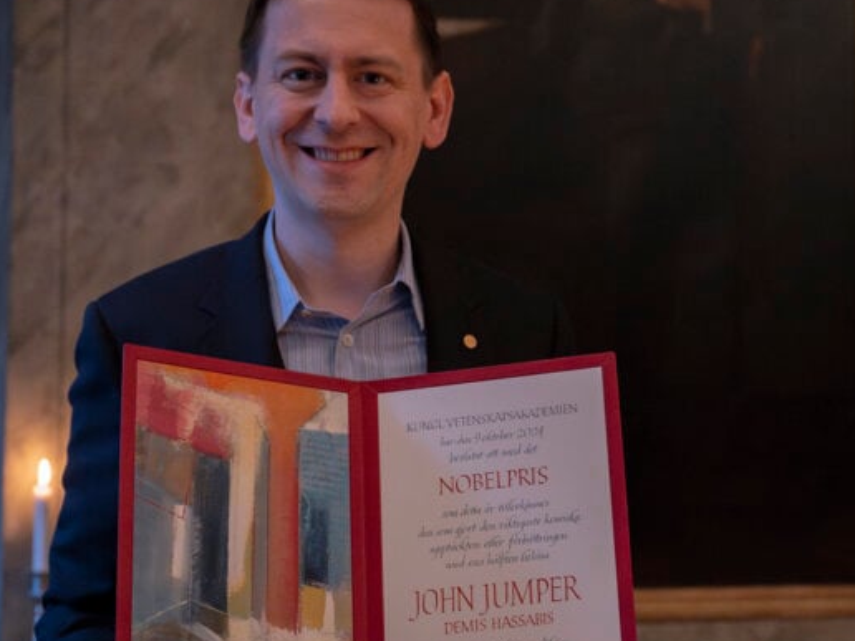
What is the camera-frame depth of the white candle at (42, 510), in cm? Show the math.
Edges: (44, 457), (38, 576)
Physical size parallel to the image plane ~ 29.8 cm
Size in pixels = sqrt((44 - 38)**2 + (576 - 457)**2) = 119 px
Focal length ~ 1760 px
Depth = focal length * physical size / size in pixels = 1760 * 29.8 / 119 = 440.7 cm
